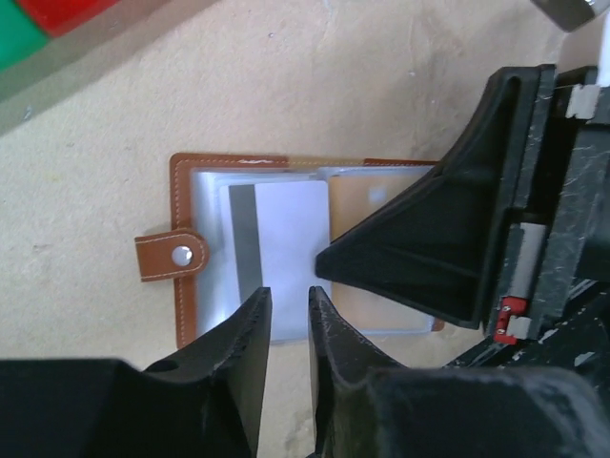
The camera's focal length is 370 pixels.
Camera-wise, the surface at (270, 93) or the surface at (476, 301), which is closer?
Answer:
the surface at (476, 301)
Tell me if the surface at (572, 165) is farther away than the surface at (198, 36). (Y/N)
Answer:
N
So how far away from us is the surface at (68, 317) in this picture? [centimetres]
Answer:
18.0 centimetres
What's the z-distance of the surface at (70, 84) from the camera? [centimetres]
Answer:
16.5 centimetres
